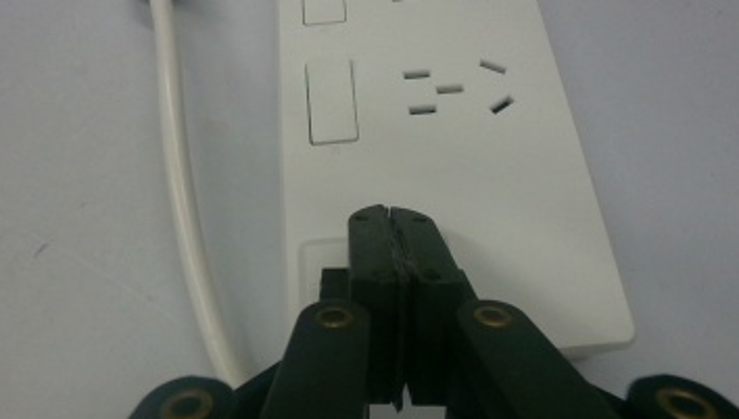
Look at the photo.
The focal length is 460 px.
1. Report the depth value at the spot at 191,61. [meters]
0.172
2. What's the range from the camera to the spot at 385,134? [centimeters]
13.1
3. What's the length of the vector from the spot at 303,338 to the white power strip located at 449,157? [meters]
0.077
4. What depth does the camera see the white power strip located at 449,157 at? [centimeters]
12.8
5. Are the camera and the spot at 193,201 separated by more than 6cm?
yep
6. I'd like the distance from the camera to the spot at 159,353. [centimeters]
13.1
